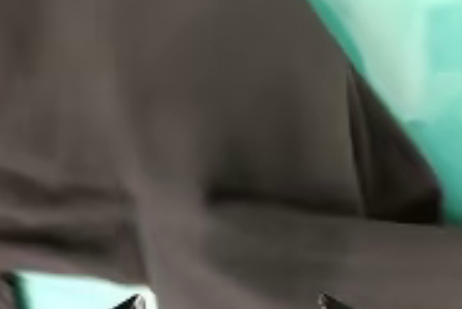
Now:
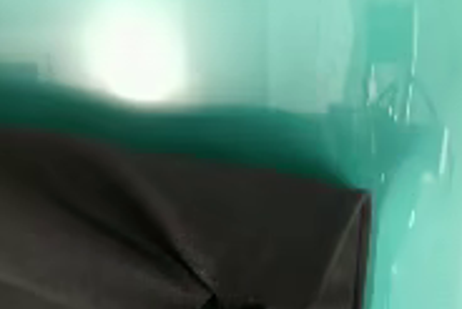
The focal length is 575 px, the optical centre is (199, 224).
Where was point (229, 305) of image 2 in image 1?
on the gripper
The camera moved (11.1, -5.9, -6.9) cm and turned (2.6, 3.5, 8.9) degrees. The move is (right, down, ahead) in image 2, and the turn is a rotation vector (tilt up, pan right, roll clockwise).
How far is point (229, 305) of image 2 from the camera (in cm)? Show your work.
Match in image 1: it moves with the camera, so can't triangulate
Estimated depth ~ 15.7 cm
